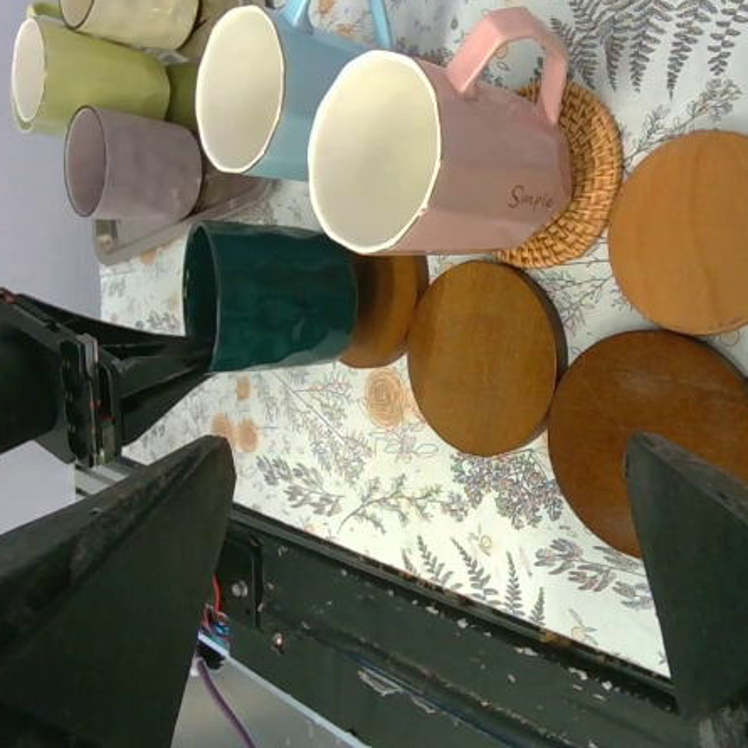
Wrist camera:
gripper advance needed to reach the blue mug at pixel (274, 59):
26.6 cm
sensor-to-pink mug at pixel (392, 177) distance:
32.6 cm
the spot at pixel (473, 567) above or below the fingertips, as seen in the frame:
below
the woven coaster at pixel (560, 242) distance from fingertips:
24.4 cm
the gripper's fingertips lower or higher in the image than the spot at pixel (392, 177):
lower
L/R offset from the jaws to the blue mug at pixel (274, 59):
left by 7.9 cm
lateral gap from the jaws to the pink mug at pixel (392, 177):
left by 1.7 cm
